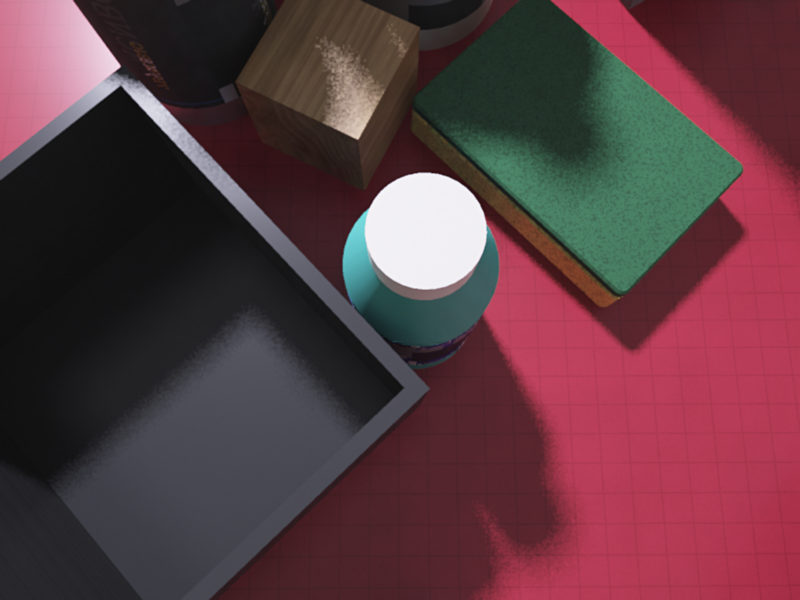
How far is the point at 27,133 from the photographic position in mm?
285

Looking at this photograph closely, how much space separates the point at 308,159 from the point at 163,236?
0.07m

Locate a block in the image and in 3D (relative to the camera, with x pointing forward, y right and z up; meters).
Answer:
(332,84), at (0.237, -0.024, 0.075)

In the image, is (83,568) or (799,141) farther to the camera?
(799,141)

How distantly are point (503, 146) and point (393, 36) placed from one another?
0.06 metres

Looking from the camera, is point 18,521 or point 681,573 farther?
point 681,573

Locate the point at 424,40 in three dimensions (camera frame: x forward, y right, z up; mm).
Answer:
(286, 10, 110)

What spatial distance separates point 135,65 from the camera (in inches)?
9.65

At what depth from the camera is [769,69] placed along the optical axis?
292mm

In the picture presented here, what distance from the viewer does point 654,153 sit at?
0.26 metres

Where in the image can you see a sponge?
(572,147)

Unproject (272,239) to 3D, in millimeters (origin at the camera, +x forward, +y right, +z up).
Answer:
(191, -36, 17)

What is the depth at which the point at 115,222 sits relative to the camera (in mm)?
254

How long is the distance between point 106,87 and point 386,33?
97mm

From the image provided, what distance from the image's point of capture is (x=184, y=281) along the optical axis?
0.881 feet

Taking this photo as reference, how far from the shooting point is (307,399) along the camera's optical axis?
259 millimetres

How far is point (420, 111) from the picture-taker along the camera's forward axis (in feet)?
0.85

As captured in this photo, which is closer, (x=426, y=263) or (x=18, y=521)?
(x=426, y=263)

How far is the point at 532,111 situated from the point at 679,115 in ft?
0.18
